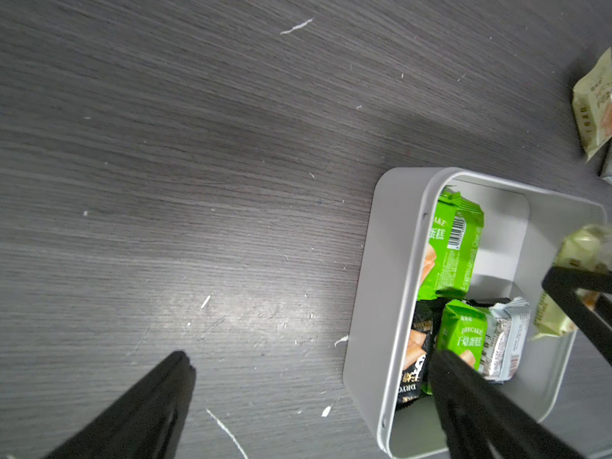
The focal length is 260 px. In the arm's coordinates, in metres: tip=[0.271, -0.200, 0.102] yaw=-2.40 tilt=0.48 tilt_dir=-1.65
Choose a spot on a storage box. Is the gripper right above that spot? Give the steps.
Storage box: at (533, 215)
Going straight down, the gripper lands at: (256, 284)
Gap right in the picture ~ 0.271 m
Gap up in the picture ~ 0.032 m
Picture right, in the arm's axes = (cos(yaw), sin(yaw)) = (cos(-2.40), sin(-2.40)) = (-0.737, -0.675)
Picture up, in the arm's axes = (-sin(yaw), cos(yaw)) = (0.675, -0.737)
Move = gap right * picture right + gap up * picture up = 0.271 * (-0.737, -0.675) + 0.032 * (0.675, -0.737) = (-0.178, -0.207) m
Goal = tip + move = (0.271, -0.200) + (-0.178, -0.207) = (0.093, -0.407) m
Length of the move = sqrt((-0.178)**2 + (-0.207)**2) = 0.273 m
Lined up (within 0.02 m)? 0.273 >= 0.02, so no
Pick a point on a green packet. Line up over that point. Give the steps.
Green packet: at (449, 233)
Going straight down, the gripper lands at: (256, 284)
Gap right in the picture ~ 0.132 m
Gap up in the picture ~ 0.029 m
Picture right, in the arm's axes = (cos(yaw), sin(yaw)) = (cos(-2.40), sin(-2.40)) = (-0.737, -0.675)
Picture up, in the arm's axes = (-sin(yaw), cos(yaw)) = (0.675, -0.737)
Move = gap right * picture right + gap up * picture up = 0.132 * (-0.737, -0.675) + 0.029 * (0.675, -0.737) = (-0.078, -0.110) m
Goal = tip + move = (0.271, -0.200) + (-0.078, -0.110) = (0.193, -0.310) m
Length of the move = sqrt((-0.078)**2 + (-0.110)**2) = 0.135 m
Already lined up (within 0.02 m)? 0.135 >= 0.02, so no
